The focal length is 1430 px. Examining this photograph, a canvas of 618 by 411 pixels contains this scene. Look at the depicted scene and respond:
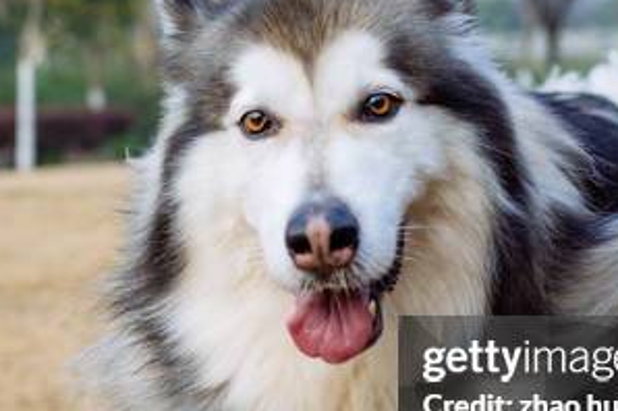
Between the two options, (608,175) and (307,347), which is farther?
(608,175)

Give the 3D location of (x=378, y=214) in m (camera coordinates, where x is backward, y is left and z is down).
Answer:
(-2.27, -0.11, 0.01)

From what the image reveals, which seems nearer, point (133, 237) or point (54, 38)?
point (133, 237)

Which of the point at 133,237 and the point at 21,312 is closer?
the point at 133,237

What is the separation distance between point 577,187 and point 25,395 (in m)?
4.50

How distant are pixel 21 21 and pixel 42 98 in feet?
12.7

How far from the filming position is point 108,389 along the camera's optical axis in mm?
2952

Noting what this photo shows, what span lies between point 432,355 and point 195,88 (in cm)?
66

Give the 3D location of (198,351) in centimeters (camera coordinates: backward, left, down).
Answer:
(-265, 21, 27)

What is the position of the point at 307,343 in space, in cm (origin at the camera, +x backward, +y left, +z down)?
(-239, 0, 23)

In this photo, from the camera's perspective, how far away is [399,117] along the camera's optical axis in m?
2.43

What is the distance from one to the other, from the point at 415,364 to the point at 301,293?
313 mm

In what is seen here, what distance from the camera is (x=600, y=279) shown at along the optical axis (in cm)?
270

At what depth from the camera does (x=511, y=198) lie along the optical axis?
99.7 inches

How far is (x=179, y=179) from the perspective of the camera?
2611 millimetres

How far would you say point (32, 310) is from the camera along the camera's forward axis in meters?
8.84

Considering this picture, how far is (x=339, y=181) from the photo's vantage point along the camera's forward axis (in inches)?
89.1

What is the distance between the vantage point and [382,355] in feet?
8.33

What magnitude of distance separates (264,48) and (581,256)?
0.72 meters

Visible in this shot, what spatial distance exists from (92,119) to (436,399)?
79.1ft

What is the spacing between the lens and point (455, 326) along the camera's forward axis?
2.54 meters

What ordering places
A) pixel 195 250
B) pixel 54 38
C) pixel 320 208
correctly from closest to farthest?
pixel 320 208 < pixel 195 250 < pixel 54 38

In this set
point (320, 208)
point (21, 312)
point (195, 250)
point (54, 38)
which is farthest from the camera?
point (54, 38)
